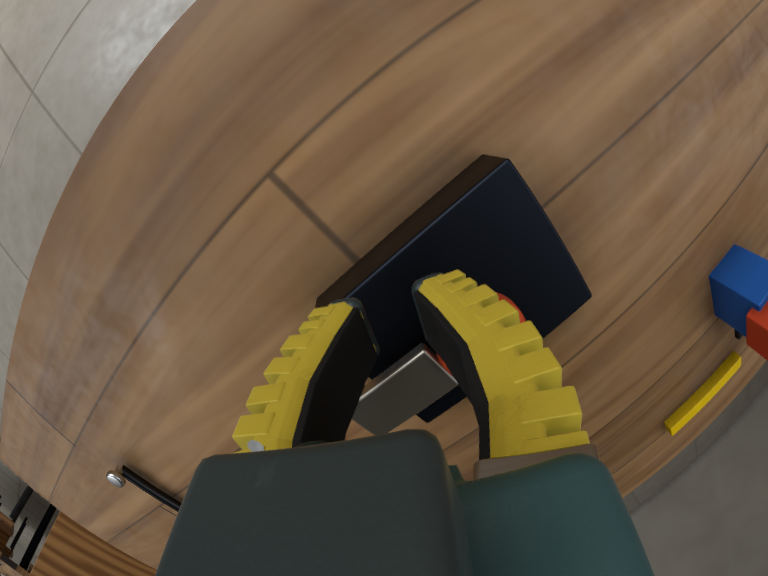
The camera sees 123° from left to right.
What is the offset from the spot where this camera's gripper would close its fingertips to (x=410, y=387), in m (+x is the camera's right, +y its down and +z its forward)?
(0.008, 0.034, 0.026)

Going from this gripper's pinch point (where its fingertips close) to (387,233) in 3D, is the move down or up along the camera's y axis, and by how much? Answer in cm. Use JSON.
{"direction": "up", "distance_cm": 4.4}

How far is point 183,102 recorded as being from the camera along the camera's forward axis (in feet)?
0.516

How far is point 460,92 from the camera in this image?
0.169 metres

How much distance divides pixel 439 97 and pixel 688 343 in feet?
1.081

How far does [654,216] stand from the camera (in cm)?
20.6

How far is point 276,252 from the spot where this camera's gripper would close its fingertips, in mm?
93

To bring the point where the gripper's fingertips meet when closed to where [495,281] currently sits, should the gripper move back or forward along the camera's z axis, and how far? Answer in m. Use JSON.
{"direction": "forward", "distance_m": 0.035}

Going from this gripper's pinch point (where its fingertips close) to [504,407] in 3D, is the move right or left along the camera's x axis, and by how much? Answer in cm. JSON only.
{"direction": "right", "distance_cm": 2.1}

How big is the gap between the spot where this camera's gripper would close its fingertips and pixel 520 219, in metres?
0.082

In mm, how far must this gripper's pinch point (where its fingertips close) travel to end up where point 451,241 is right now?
52

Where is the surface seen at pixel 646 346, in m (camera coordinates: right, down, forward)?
(0.233, 0.052, 0.255)

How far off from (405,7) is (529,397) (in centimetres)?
18.9

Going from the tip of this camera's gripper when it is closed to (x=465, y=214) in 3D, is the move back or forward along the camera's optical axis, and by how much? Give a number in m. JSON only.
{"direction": "forward", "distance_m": 0.020}

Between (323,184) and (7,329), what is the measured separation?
1.856m

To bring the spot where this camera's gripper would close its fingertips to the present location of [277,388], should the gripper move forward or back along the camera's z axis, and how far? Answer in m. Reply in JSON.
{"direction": "back", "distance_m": 0.042}

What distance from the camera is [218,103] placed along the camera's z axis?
0.161 meters

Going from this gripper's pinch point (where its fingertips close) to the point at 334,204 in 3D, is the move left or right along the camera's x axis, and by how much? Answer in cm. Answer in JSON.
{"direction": "left", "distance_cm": 3.1}

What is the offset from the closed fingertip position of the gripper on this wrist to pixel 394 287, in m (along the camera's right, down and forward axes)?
(0.001, -0.014, 0.032)

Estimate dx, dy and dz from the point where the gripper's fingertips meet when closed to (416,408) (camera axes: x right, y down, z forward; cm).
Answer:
(1.2, 4.7, 3.2)
